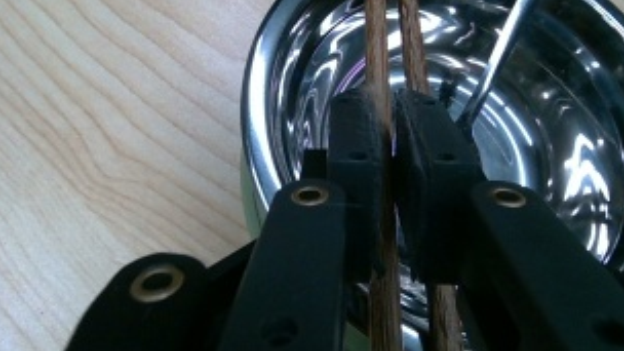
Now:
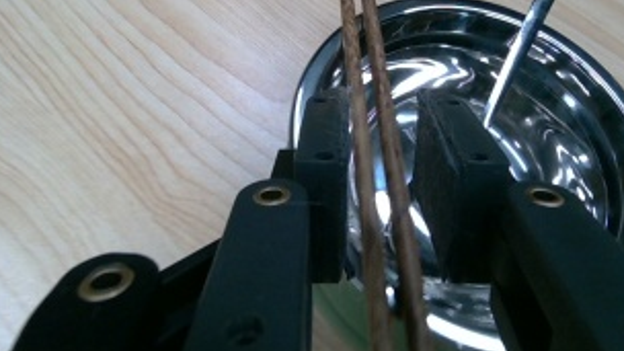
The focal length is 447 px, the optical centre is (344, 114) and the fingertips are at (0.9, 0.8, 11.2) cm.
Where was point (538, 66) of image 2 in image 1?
[552, 20]
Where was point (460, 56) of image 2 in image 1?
[458, 5]
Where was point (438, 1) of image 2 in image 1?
out of view
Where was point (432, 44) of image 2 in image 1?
out of view
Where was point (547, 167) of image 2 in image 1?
[558, 147]
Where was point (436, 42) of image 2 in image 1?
out of view
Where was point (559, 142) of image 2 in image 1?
[574, 119]
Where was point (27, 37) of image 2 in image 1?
out of view
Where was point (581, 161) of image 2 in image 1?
[600, 139]
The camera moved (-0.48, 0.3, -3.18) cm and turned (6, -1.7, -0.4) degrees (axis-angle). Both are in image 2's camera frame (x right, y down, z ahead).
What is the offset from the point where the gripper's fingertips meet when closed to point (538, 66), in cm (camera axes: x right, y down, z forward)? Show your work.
In image 1: (552, 20)
Lens distortion: small
Without the rotation = (552, 20) rotated by (-6, 1.7, 0.4) degrees = (565, 69)
Disparity in x = 565 - 538 = 27 px
Pixels from centre = 565 - 344 = 221 px
Depth = (focal length · move right - pixels from centre · move ahead) / disparity = (447 · (-0.48) - 221 · (-3.18)) / 27 = (-214.56 - (-702.78)) / 27 = 488.22 / 27 = 18.1 cm
Right of the camera = (x - centre x) · depth / focal length = (538 - 344) · 18.1 / 447 = 7.9 cm
Down from the camera = (y - centre y) · depth / focal length = (66 - 114) · 18.1 / 447 = -1.9 cm
From the fingertips = (right, down, depth) - fingertips = (7.9, -1.9, 18.1) - (0.9, 0.8, 11.2) = (7.0, -2.7, 6.9) cm
Would the fingertips close on that exact spot? no
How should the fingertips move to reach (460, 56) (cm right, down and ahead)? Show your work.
In image 1: (458, 5)
Lens distortion: small
Without the rotation = (458, 5) rotated by (-6, 1.7, 0.4) degrees = (470, 54)
Disparity in x = 470 - 460 = 10 px
Pixels from centre = 470 - 344 = 126 px
Depth = (focal length · move right - pixels from centre · move ahead) / disparity = (447 · (-0.48) - 126 · (-3.18)) / 10 = (-214.56 - (-400.68)) / 10 = 186.12 / 10 = 18.6 cm
Right of the camera = (x - centre x) · depth / focal length = (460 - 344) · 18.6 / 447 = 4.8 cm
Down from the camera = (y - centre y) · depth / focal length = (56 - 114) · 18.6 / 447 = -2.4 cm
From the fingertips = (right, down, depth) - fingertips = (4.8, -2.4, 18.6) - (0.9, 0.8, 11.2) = (3.9, -3.2, 7.4) cm
Would the fingertips close on that exact spot? no
